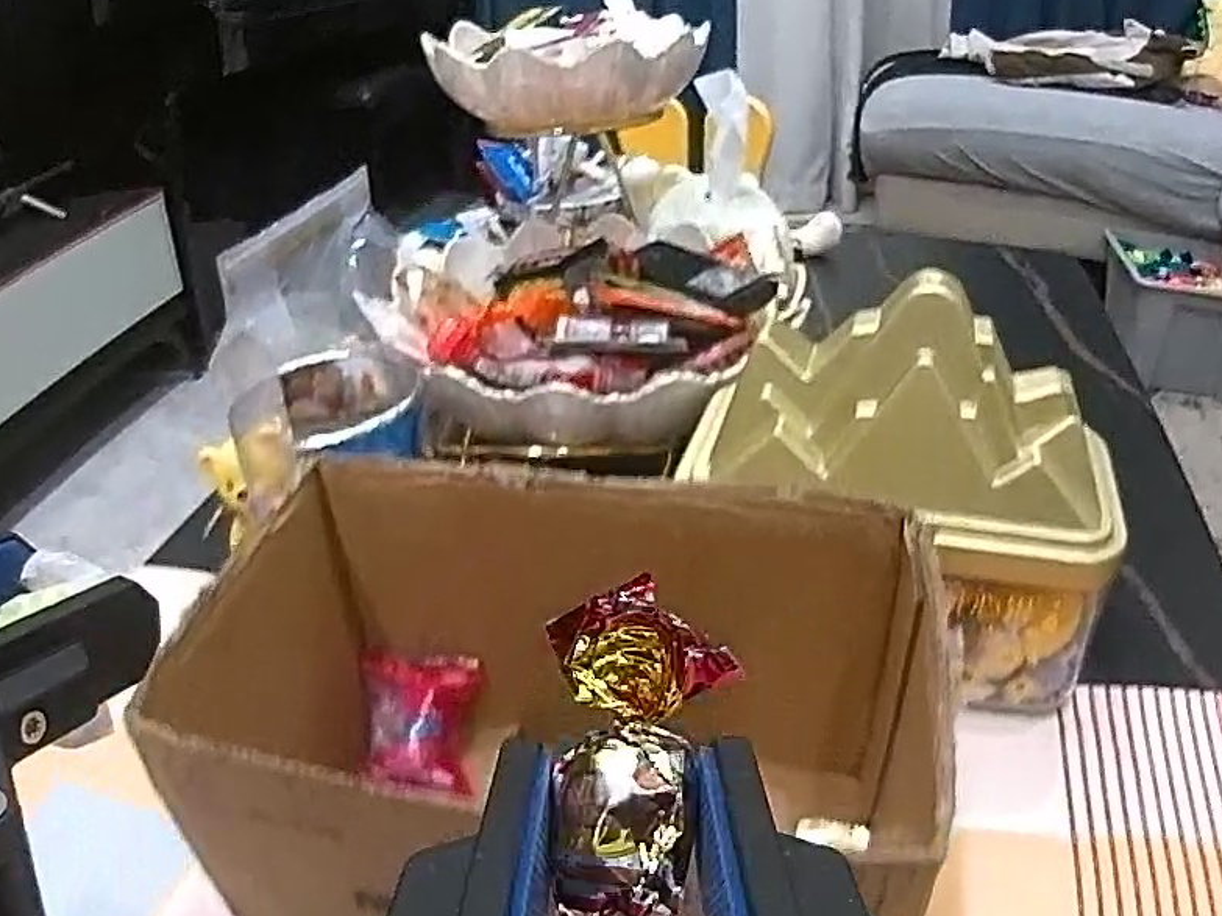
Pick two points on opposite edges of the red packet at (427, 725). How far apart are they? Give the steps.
Real span: about 4.4 cm
Opposite edges: (368, 721), (470, 728)
Span in pixels = sqrt((470 - 368)^2 + (728 - 721)^2) = 102 px
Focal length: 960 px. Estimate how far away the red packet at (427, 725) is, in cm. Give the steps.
Distance from the camera = focal length * real span / span in pixels = 960 * 4.4 / 102 = 41.4 cm
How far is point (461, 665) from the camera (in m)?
0.399
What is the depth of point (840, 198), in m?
2.413
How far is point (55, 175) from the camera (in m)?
1.585
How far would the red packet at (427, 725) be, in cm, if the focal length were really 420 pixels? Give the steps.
Distance from the camera = focal length * real span / span in pixels = 420 * 4.4 / 102 = 18.1 cm
